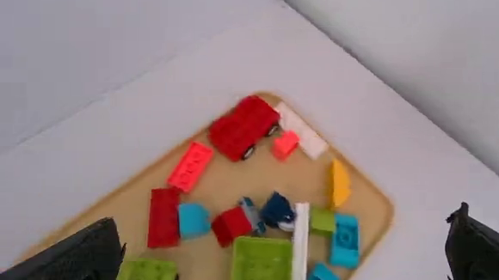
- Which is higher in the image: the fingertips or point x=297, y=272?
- the fingertips
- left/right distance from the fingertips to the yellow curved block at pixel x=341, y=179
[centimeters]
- 7.5 cm right
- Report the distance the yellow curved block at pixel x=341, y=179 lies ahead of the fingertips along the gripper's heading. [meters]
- 0.282 m
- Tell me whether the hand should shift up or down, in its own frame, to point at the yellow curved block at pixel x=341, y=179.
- down
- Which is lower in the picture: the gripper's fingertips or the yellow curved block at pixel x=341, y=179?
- the gripper's fingertips
